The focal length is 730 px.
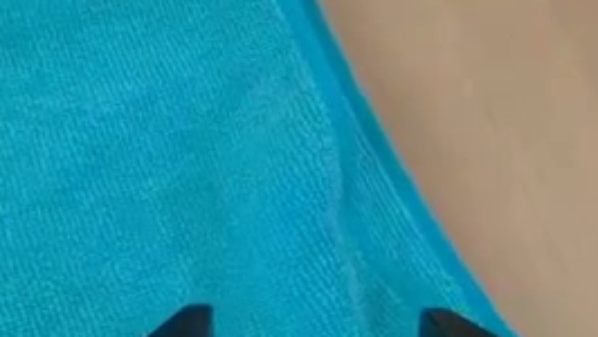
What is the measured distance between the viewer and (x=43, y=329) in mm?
194

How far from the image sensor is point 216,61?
0.239 m

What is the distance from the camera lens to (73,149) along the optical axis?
0.710 ft

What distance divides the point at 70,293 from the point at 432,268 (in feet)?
0.351

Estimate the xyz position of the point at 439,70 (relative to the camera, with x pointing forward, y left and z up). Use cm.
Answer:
(26.6, -5.0, 3.4)

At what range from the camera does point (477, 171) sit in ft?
0.822

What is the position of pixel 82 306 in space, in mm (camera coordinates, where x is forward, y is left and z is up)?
(198, 61, -39)

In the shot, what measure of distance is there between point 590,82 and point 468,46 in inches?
1.86

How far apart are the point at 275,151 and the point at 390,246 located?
0.150ft

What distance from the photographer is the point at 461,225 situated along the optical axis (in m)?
0.241

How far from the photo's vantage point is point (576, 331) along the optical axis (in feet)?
0.763

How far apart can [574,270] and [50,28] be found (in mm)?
187

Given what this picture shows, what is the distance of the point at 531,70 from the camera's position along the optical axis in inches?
10.77

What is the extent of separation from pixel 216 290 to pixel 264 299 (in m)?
0.014

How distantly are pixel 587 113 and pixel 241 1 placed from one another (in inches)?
5.14

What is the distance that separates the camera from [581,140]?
0.867 feet

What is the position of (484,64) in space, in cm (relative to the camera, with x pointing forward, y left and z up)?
(27.1, -6.7, 3.7)

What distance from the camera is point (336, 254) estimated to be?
217mm
